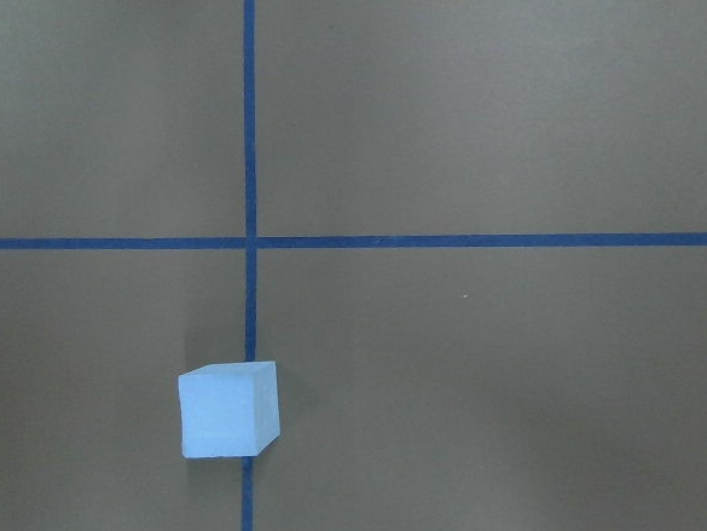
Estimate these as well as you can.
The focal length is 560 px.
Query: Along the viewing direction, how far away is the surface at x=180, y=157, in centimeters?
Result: About 49.3 cm
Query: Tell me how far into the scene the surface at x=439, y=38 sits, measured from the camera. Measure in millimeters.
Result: About 461 mm
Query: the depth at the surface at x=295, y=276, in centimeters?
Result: About 47.3 cm
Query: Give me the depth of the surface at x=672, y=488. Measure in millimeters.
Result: About 422 mm
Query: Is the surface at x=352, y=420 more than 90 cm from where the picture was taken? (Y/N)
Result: N
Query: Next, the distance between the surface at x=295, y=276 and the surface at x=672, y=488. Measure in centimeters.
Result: About 33.5 cm
